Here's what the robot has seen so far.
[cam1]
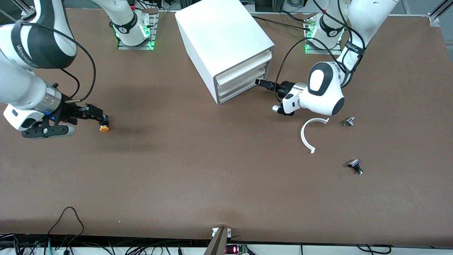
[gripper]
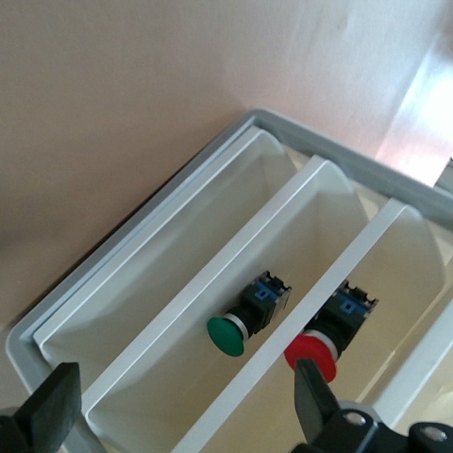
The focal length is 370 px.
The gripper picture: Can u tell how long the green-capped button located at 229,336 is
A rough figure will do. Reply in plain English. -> The length of the green-capped button located at 229,336 is about 40 mm.
